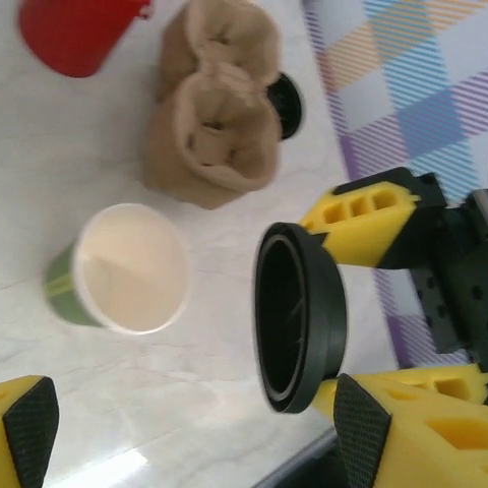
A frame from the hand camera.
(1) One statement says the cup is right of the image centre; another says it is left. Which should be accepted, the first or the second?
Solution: The second
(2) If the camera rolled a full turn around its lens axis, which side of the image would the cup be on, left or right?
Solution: Left
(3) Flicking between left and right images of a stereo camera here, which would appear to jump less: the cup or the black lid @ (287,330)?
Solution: The cup
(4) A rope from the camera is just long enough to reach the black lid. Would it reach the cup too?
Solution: No
